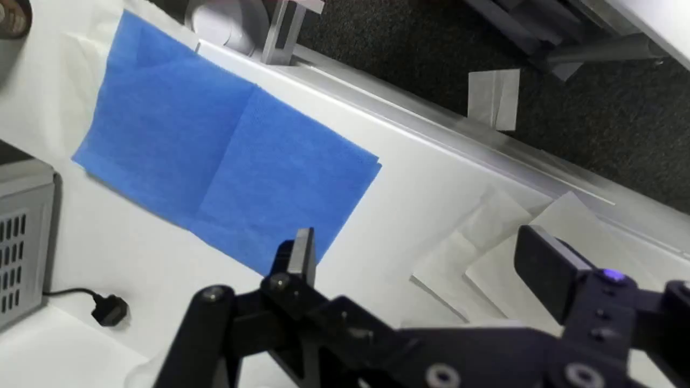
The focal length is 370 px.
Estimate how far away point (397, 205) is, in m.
0.47
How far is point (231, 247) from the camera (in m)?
0.55
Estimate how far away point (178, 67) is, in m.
0.47
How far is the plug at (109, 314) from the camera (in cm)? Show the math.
Physical size ~ 5.0 cm
Endpoints: (108, 326), (111, 295)
Apparent size = sqrt((111 - 108)**2 + (326 - 295)**2) = 31 px
Distance = focal length * physical size / apparent size = 370 * 5.0 / 31 = 59.7 cm
